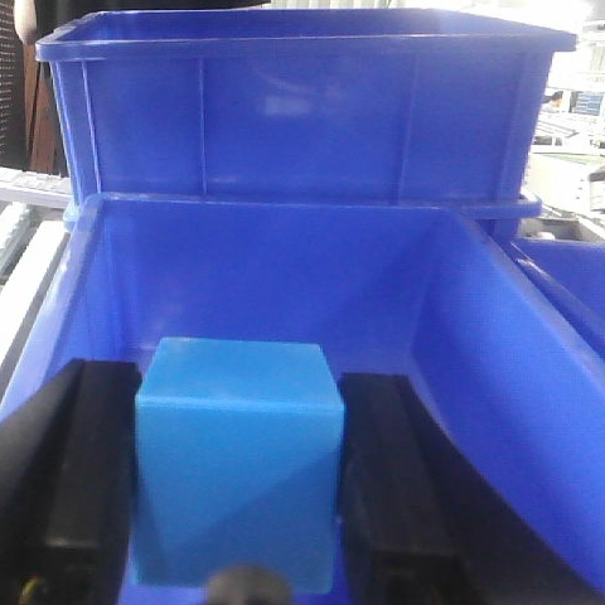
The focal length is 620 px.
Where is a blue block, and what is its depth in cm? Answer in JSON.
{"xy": [238, 466], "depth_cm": 10.7}
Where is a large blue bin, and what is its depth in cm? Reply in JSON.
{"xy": [275, 271], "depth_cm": 60.6}
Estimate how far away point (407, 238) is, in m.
0.598
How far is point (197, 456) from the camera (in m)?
0.106
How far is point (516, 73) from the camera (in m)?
0.564
